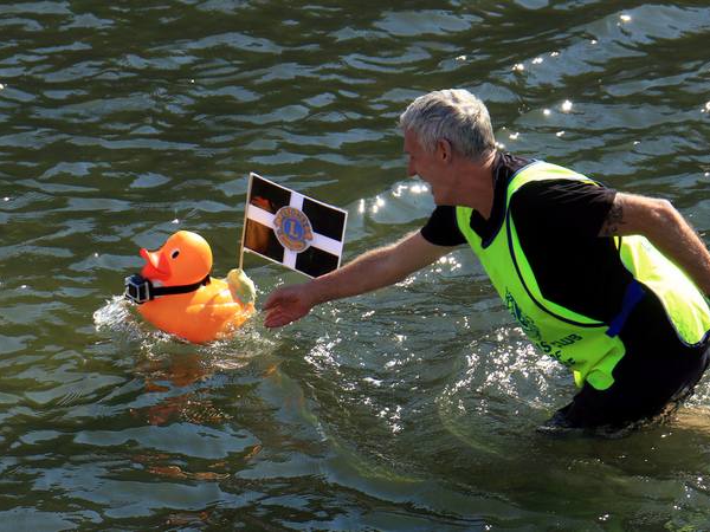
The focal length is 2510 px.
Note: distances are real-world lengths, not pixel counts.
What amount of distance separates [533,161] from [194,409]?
3.05m

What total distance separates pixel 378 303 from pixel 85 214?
253 centimetres

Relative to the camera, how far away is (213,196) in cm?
1701

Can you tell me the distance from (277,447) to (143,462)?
2.24ft

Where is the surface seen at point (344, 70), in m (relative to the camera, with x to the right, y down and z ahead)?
(-0.08, -1.59, 20.35)

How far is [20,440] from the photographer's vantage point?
40.1ft

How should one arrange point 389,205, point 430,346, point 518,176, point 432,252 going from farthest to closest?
1. point 389,205
2. point 430,346
3. point 432,252
4. point 518,176

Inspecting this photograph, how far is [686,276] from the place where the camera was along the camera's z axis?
10.1 m

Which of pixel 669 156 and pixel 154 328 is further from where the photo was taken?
pixel 669 156

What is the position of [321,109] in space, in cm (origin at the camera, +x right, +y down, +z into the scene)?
(-26, -120, 1924)

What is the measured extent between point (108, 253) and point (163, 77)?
4696 mm

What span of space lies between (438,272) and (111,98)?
491 cm

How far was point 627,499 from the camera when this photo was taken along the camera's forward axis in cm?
1088

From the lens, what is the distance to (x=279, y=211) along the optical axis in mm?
12803

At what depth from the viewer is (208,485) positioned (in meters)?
11.4

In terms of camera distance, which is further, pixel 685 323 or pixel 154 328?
pixel 154 328

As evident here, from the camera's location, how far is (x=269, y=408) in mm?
12843

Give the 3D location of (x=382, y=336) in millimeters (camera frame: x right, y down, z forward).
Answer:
(158, 400, 14241)

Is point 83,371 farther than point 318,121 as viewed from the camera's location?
No

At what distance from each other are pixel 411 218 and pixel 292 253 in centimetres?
372

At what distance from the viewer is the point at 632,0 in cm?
2194

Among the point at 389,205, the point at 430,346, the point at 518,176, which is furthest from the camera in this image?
the point at 389,205

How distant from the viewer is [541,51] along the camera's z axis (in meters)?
20.5
